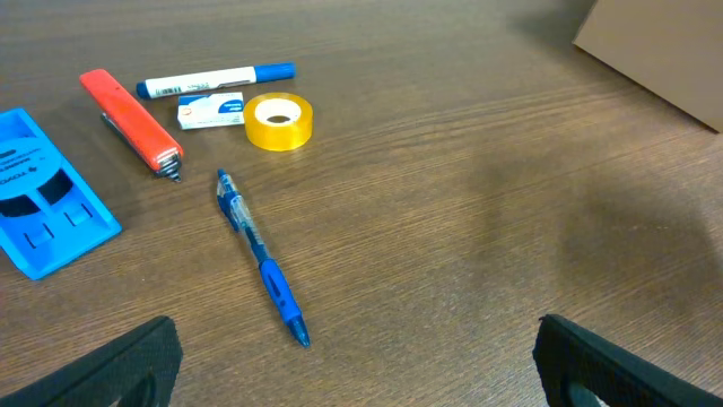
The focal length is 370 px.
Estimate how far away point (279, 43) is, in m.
0.40
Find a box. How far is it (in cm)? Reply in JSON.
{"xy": [653, 37], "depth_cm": 39.5}
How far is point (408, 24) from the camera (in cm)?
45.9
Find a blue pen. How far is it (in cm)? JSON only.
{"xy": [232, 204], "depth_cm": 25.0}
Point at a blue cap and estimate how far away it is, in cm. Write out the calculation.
Pixel: (277, 71)
Opposite edges: (257, 74), (295, 69)
Apparent span = √((295 - 257)² + (74 - 69)²) = 38 px
True span ≈ 3.6 cm
Distance = focal length · true span / apparent span = 370 · 3.6 / 38 = 35.1 cm
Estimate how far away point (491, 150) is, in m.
0.33
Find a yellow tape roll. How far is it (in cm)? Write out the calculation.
Pixel: (277, 112)
Opposite edges: (245, 122), (312, 122)
Apparent span = 312 - 245 = 67 px
True span ≈ 5.3 cm
Distance = focal length · true span / apparent span = 370 · 5.3 / 67 = 29.3 cm
